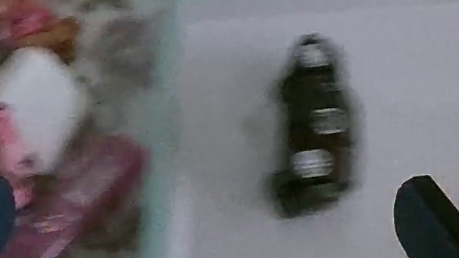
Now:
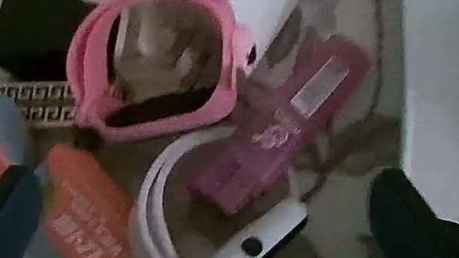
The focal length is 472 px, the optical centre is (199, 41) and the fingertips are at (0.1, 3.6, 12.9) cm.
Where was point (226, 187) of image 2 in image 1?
out of view
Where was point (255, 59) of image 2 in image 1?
[37, 162]
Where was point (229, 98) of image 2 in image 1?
[17, 194]
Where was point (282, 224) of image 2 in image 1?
out of view
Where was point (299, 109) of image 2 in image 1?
[77, 200]
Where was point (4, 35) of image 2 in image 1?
out of view
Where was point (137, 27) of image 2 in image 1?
out of view
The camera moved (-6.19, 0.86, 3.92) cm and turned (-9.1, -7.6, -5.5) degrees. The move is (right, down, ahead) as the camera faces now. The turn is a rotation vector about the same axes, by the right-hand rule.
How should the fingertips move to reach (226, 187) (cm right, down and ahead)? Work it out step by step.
In image 1: out of view, so can't triangulate
Depth ≈ 13.3 cm
Right of the camera ≈ 0.8 cm
Down from the camera ≈ 4.3 cm
From the fingertips = (right, down, depth) - fingertips = (0.8, 4.3, 13.3) - (0.1, 3.6, 12.9) = (0.7, 0.7, 0.4) cm
Between the fingers? yes
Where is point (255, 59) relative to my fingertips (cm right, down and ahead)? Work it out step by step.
In image 1: (37, 162)
Lens distortion: too large to triangulate
Depth ≈ 14.8 cm
Right of the camera = (x - centre x) × depth / focal length = (255 - 199) × 14.8 / 472 = 1.8 cm
Down from the camera = (y - centre y) × depth / focal length = (59 - 41) × 14.8 / 472 = 0.6 cm
From the fingertips = (right, down, depth) - fingertips = (1.8, 0.6, 14.8) - (0.1, 3.6, 12.9) = (1.7, -3.0, 1.9) cm
Between the fingers? no
